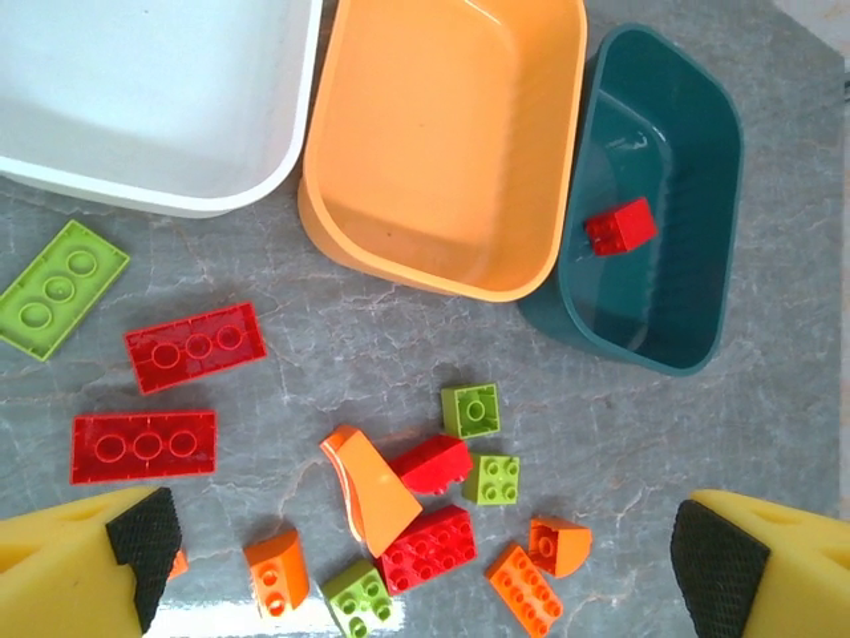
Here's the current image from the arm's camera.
The gripper lines up with the long green plate at (61,290) by moving to the left.
For the red block at (432,461) to get to the long green plate at (61,290), it must be dragged across the image to the left.
In image terms, the vertical direction the red block at (432,461) must move to reach the long green plate at (61,290) is up.
